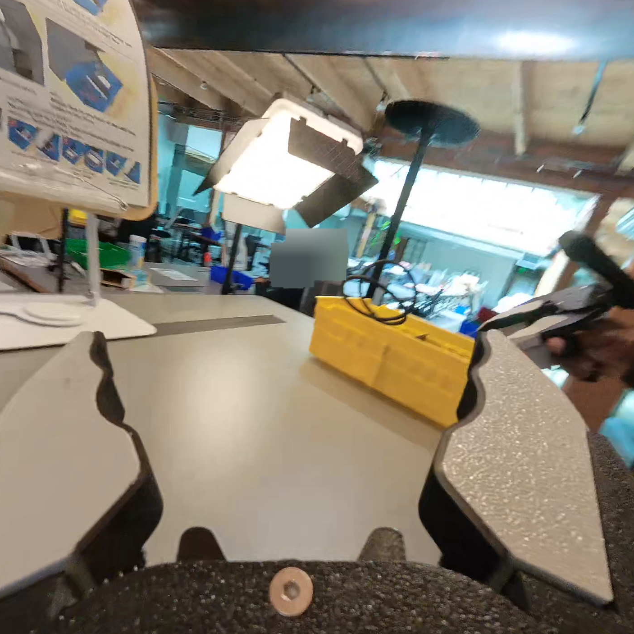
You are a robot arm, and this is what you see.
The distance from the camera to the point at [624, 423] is 406.4cm.
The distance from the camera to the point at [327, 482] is 31.9cm.
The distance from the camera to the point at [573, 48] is 182.5cm.
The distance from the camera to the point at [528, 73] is 393.4cm.
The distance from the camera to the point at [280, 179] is 82.0cm.
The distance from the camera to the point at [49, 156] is 45.2cm.
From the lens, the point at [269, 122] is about 65.6cm away.
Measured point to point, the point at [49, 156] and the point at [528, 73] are 473.9cm apart.
